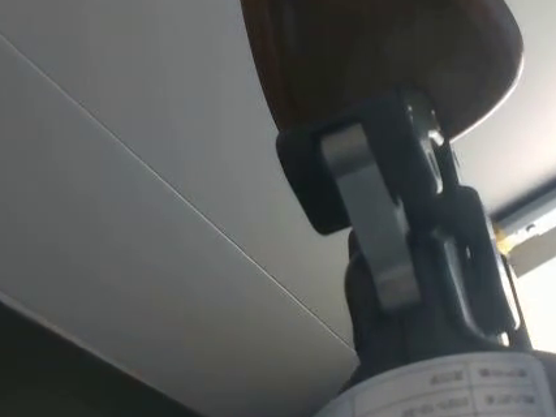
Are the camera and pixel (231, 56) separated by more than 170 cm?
No
